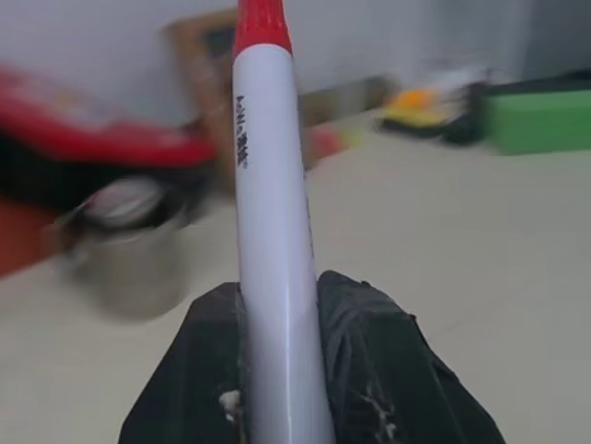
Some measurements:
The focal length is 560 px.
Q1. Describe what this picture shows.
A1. A gripper with dark fingers holds a white pen-like item with a red end above a pale surface, with blurry objects in the background.

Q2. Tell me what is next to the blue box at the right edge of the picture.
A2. The box there is green, not blue; a dark object is beside it.

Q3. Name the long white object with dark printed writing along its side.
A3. A marker.

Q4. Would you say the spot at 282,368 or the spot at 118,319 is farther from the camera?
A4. spot at 118,319

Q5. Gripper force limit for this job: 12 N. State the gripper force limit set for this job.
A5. The gripper force limit is 12 N.

